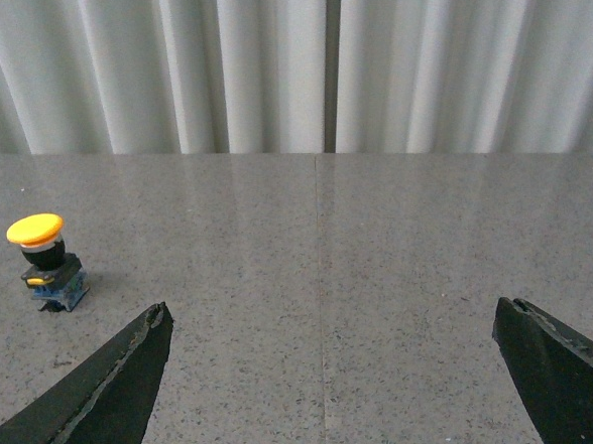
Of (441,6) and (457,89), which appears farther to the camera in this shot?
(457,89)

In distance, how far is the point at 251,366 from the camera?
0.936ft

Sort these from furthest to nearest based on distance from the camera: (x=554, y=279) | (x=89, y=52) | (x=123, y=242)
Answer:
(x=89, y=52), (x=123, y=242), (x=554, y=279)

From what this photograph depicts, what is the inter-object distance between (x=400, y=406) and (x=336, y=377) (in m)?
0.05

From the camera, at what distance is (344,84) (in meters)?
0.62

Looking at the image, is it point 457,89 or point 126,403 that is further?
point 457,89

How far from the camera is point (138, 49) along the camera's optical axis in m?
0.61

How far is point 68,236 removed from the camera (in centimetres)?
43.5

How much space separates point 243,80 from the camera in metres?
0.63

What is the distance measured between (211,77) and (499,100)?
45.7 centimetres

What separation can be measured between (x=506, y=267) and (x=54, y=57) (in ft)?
2.27

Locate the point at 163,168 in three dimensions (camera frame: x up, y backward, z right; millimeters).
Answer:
(80, -596, -198)

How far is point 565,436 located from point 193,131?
65.4 cm

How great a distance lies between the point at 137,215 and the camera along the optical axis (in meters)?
0.47

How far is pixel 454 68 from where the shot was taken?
0.62 meters

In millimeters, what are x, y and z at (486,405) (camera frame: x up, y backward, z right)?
(-119, -261, 124)

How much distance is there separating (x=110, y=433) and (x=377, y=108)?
64.7cm

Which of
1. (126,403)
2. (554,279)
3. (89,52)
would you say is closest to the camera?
(126,403)

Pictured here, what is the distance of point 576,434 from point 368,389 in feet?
0.68

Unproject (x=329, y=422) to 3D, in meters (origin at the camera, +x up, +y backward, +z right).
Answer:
(-0.126, -0.250, 0.020)

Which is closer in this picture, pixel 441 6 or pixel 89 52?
pixel 441 6

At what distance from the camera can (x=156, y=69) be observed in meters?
0.64

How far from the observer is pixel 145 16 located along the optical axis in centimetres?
59.7
